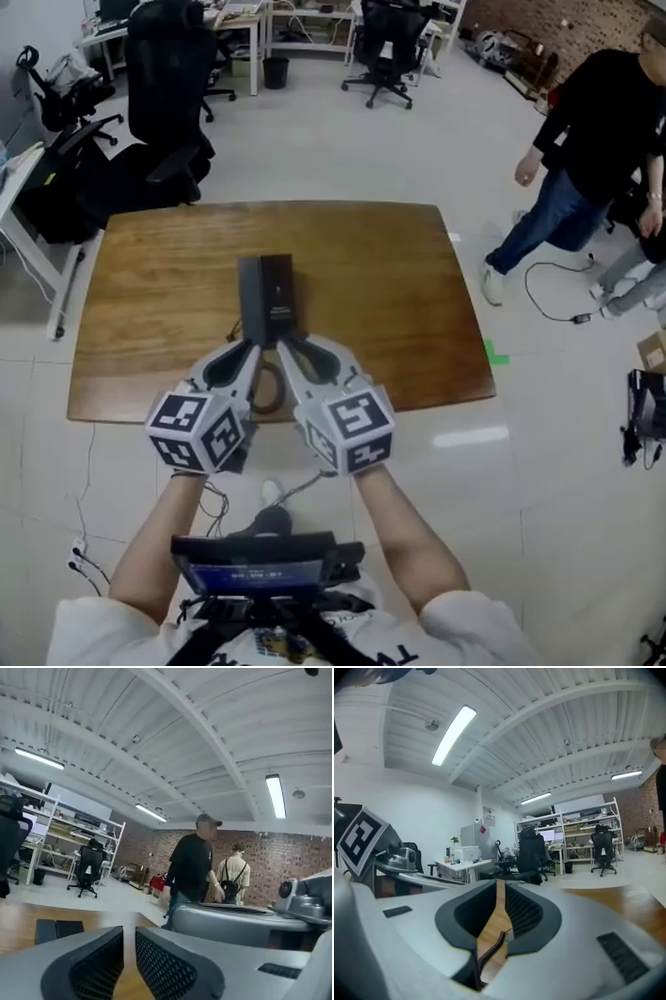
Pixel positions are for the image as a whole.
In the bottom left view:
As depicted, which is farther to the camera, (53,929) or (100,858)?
(100,858)

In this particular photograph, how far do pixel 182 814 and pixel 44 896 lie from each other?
14.636 ft

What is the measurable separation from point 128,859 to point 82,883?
12.226ft

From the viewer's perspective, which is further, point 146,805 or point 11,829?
point 146,805

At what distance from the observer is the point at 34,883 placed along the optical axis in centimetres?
177.9

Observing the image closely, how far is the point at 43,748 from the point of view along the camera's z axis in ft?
7.85

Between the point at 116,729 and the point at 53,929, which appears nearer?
the point at 53,929

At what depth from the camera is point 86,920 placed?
17.80 inches

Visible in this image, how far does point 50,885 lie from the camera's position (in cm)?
203.4

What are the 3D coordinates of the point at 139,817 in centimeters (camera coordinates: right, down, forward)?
(-94.2, -59.6, 513.7)

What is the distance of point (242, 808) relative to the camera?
11.404 ft

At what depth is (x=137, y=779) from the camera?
135.54 inches

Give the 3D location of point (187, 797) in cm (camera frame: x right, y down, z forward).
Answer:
(56.7, -94.4, 373.2)

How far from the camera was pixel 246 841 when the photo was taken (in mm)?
3371

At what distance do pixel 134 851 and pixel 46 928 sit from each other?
6.07 metres

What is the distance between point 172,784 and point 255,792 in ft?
5.87

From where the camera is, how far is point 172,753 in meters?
2.40

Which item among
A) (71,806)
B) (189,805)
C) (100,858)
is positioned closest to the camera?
(100,858)

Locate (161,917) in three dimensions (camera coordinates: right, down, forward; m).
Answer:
(-0.020, 1.831, 2.828)

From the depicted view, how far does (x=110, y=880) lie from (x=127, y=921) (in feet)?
14.68

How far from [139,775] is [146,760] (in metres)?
0.59

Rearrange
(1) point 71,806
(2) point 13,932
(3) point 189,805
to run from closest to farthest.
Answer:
(2) point 13,932, (1) point 71,806, (3) point 189,805

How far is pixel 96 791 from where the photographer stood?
13.019 feet
